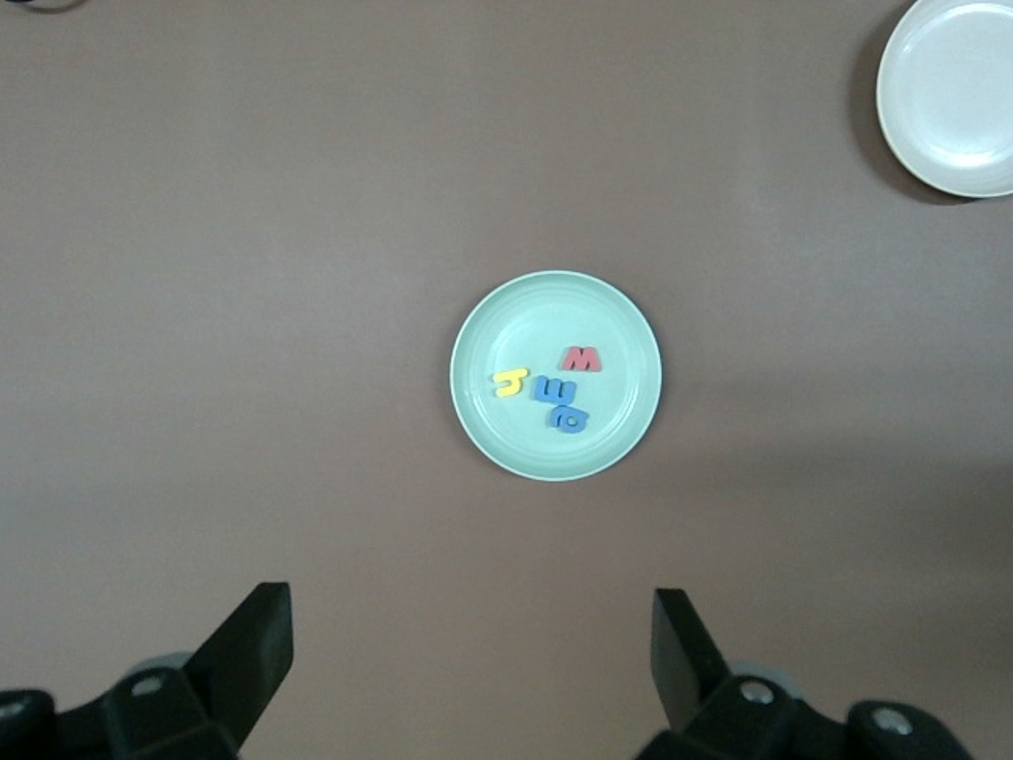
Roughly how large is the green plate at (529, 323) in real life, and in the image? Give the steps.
Physical size ≈ 20.0 cm
Opposite edges: (450, 376), (660, 376)
Size in pixels = 660 - 450 = 210 px
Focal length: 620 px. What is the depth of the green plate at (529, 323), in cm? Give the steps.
Depth = focal length · physical size / size in pixels = 620 · 20.0 / 210 = 59.0 cm
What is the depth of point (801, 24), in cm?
57.0
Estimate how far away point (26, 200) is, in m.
0.617
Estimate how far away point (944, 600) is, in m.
0.612
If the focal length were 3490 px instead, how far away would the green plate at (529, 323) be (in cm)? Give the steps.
Depth = focal length · physical size / size in pixels = 3490 · 20.0 / 210 = 332.4 cm
